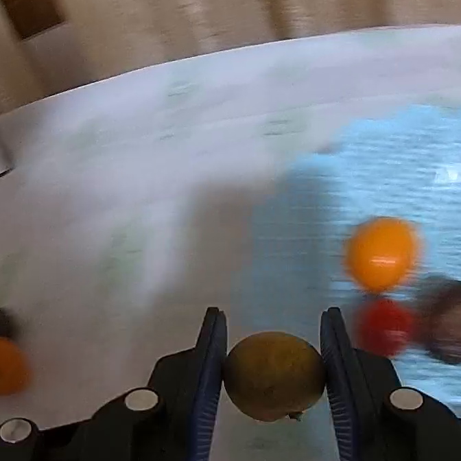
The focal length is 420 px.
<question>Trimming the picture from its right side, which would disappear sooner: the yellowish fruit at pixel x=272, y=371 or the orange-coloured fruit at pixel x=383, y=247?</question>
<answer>The orange-coloured fruit.</answer>
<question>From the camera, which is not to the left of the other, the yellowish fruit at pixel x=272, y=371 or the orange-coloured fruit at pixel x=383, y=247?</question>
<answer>The orange-coloured fruit.</answer>
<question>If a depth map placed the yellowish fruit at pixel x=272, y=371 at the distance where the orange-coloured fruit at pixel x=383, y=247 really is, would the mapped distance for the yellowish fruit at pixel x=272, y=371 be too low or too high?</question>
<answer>Too high.</answer>
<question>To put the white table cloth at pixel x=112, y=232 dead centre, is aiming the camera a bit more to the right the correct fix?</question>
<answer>No.</answer>
